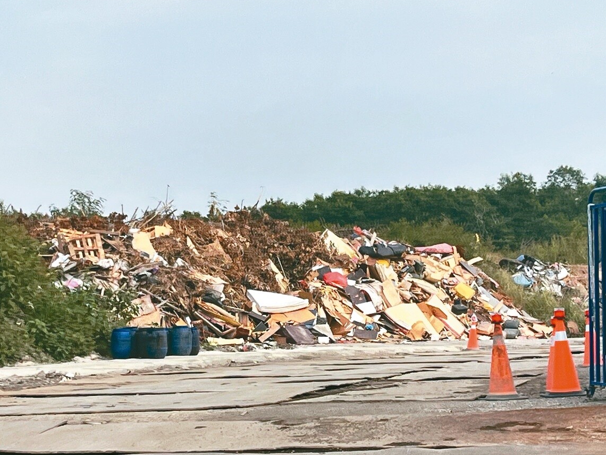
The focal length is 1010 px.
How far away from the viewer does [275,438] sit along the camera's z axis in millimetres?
7892

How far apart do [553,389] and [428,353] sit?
1241 centimetres

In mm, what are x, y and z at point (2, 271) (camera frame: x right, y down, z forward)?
(-5497, 807, 18627)

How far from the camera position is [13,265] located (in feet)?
62.4

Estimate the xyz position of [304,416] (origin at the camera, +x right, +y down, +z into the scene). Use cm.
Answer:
(1, 173, 924)

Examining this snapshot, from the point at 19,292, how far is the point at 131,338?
2.38m

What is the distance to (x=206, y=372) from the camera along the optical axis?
1656 cm

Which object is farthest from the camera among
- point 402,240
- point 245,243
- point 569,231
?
point 569,231

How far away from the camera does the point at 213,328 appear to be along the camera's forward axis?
24847 mm

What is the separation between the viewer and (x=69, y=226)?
29.2m

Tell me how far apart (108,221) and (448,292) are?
1136 centimetres

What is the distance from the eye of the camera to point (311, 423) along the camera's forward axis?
8716 millimetres

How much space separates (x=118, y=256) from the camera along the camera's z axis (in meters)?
27.0

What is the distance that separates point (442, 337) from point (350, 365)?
12.2 m

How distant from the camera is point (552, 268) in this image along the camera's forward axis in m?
44.3

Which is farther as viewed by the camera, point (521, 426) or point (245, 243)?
point (245, 243)

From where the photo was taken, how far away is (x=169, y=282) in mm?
25348

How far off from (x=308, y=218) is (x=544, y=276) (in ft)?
87.5

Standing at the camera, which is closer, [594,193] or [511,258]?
[594,193]

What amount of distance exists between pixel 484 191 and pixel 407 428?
6282 centimetres

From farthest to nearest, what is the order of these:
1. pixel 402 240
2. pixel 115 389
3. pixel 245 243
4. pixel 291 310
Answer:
pixel 402 240 > pixel 245 243 > pixel 291 310 > pixel 115 389

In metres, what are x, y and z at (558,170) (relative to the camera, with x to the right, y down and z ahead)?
(19.05, -4.24, 74.71)

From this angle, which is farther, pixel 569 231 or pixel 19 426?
pixel 569 231
